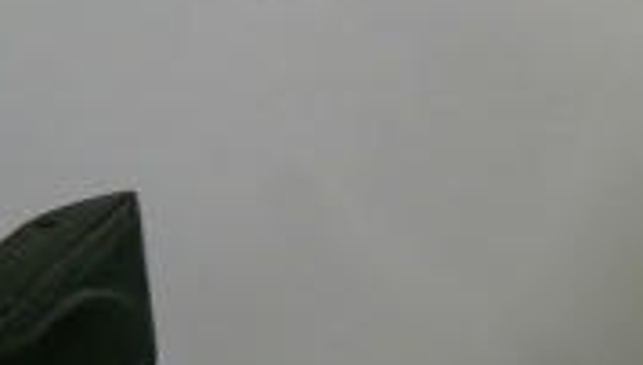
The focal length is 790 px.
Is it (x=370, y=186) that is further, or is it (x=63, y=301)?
(x=370, y=186)

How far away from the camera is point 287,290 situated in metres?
0.180

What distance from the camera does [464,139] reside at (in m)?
0.193

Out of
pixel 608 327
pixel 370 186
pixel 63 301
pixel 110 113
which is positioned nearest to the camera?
pixel 63 301

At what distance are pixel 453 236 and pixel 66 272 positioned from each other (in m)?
0.116

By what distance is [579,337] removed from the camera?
0.163 m

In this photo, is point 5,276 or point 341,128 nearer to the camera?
point 5,276

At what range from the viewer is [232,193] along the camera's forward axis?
7.71 inches

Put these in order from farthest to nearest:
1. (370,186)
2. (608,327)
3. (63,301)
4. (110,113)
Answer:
(110,113) > (370,186) > (608,327) > (63,301)

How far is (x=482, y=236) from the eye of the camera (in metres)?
0.179

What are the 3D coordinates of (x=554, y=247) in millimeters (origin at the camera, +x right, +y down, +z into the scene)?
(54, 15, 175)

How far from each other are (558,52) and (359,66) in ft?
0.174

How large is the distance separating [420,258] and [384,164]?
0.027 meters

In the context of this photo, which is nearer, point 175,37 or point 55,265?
point 55,265

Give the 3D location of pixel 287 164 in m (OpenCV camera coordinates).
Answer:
(-0.008, -0.004, 0.198)

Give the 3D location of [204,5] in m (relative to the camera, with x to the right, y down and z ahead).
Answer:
(-0.032, -0.050, 0.230)

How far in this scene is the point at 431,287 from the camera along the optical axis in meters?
0.175

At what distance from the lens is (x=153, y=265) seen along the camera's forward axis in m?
0.190

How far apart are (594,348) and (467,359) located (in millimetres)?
27

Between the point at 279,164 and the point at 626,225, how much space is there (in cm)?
8.5

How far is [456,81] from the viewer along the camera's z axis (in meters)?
0.203

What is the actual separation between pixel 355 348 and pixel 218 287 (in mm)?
35

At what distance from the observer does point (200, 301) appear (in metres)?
0.183
